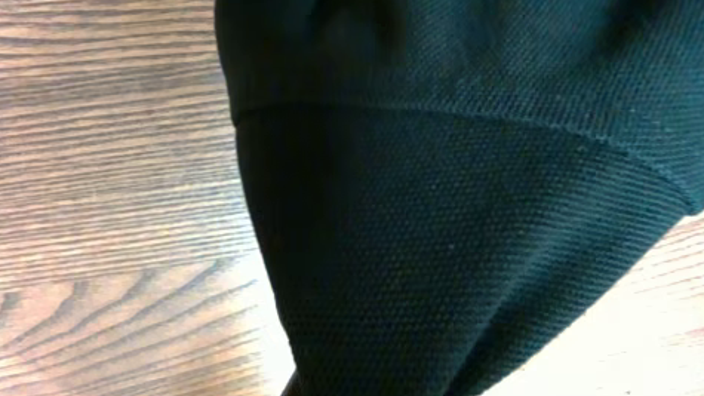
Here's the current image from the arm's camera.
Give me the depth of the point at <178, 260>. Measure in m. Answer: About 0.223 meters from the camera.
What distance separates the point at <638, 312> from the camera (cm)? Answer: I'd estimate 27.8 centimeters.
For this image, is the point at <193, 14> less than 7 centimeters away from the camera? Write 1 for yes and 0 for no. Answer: 0
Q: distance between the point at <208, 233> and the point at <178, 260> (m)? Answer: My estimate is 0.021 meters.
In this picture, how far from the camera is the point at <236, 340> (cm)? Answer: I'd estimate 25.4 centimeters.
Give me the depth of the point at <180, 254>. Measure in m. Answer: That's 0.221 meters.
